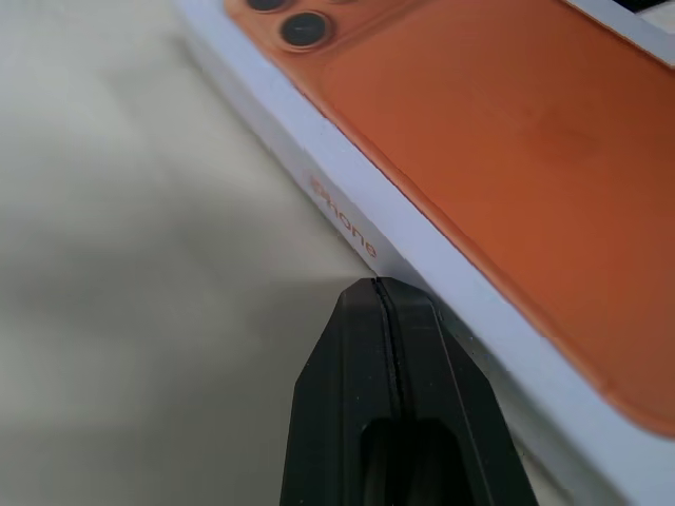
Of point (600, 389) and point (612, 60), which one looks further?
point (612, 60)

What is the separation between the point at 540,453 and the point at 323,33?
0.109 metres

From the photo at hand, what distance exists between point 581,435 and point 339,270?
0.064 metres

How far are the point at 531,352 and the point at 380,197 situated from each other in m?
0.041

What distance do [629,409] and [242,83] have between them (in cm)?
10.5

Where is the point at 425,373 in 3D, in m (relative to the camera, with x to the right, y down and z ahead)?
(0.013, 0.018, 0.062)

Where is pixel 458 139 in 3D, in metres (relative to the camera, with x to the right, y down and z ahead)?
(0.027, -0.026, 0.093)

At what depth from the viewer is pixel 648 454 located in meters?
0.066

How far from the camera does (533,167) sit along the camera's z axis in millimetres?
89

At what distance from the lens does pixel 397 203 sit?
0.086 meters

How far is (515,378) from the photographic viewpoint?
0.236 ft

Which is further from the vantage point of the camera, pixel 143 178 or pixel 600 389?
pixel 143 178

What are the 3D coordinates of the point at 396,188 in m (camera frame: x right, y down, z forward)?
(0.012, -0.014, 0.088)

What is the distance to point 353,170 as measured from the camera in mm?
89

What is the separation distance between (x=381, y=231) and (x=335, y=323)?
22 mm

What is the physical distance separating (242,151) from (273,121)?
3.1 cm

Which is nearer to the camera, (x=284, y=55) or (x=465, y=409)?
(x=465, y=409)

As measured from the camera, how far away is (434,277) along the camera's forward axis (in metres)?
0.079

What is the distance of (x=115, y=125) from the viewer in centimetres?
12.8

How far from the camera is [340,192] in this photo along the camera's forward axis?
88mm

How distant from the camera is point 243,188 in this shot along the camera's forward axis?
12.1 centimetres

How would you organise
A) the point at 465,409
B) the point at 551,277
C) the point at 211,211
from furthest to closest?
the point at 211,211
the point at 551,277
the point at 465,409

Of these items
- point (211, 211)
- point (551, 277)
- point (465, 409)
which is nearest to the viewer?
point (465, 409)
